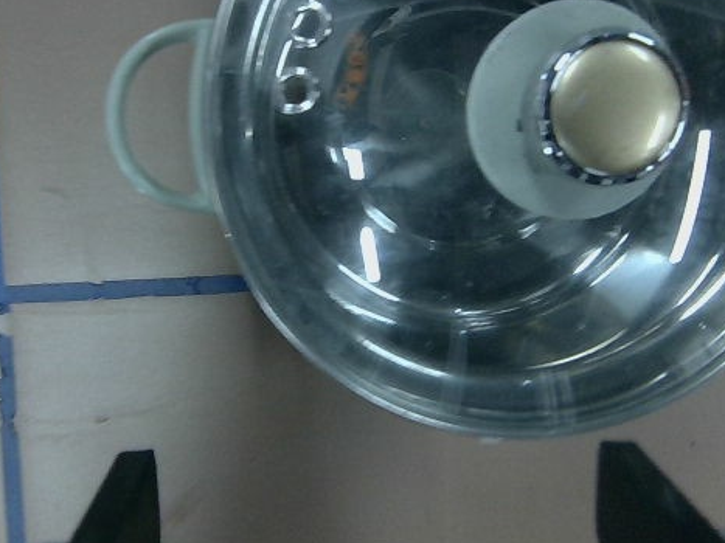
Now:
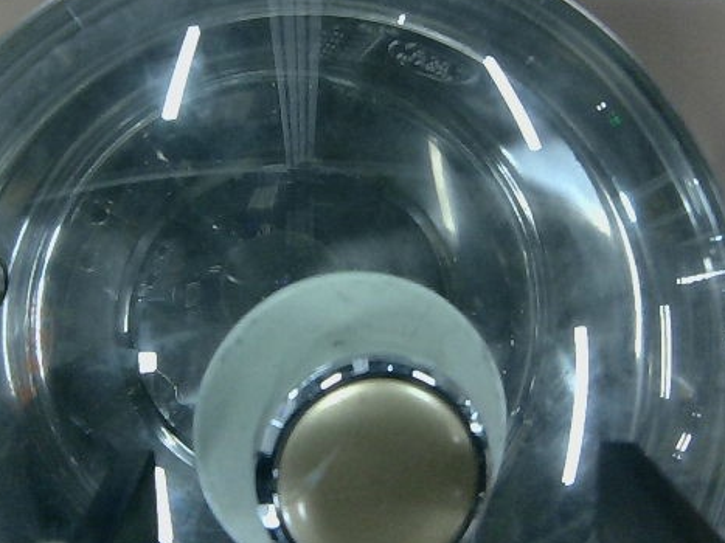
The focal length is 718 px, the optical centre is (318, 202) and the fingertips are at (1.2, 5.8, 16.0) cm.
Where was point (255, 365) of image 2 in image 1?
[513, 62]
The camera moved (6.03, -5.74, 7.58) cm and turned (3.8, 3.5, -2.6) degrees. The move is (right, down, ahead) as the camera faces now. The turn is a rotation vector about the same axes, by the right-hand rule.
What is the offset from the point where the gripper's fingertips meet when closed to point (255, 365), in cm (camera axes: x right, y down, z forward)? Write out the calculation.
Match in image 1: (513, 62)
Lens distortion: small
Without the rotation = (513, 62) rotated by (-3.8, -3.5, 2.6) degrees = (470, 120)
Disparity in y = 120 - 365 = -245 px
Pixels from centre = 120 - 202 = -82 px
Depth = (focal length * move down - pixels from centre * move ahead) / disparity = (718 * (-5.74) - (-82) * 7.58) / (-245) = (-4121.32 - (-621.56)) / (-245) = -3499.76 / (-245) = 14.3 cm
Right of the camera = (x - centre x) * depth / focal length = (255 - 318) * 14.3 / 718 = -1.3 cm
Down from the camera = (y - centre y) * depth / focal length = (365 - 202) * 14.3 / 718 = 3.2 cm
Offset = (right, down, depth) - fingertips = (-1.3, 3.2, 14.3) - (1.2, 5.8, 16.0) = (-2.5, -2.6, -1.7) cm
Between the fingers? no
